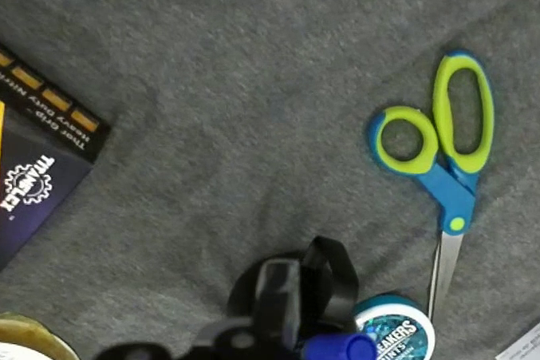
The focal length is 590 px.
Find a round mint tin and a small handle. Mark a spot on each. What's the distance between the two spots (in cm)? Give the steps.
Round mint tin: at (391, 318), depth ~ 42.4 cm
Small handle: at (458, 61), depth ~ 36.1 cm
Offset in the image plane ~ 17.3 cm
Depth offset = 42.4 - 36.1 = 6.3 cm
Distance = sqrt(offset in the image plane**2 + depth offset**2) = sqrt(17.3**2 + 6.3**2) = 18.4 cm
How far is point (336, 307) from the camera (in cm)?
31.8
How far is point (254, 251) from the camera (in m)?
0.398
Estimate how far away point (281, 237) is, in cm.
39.8
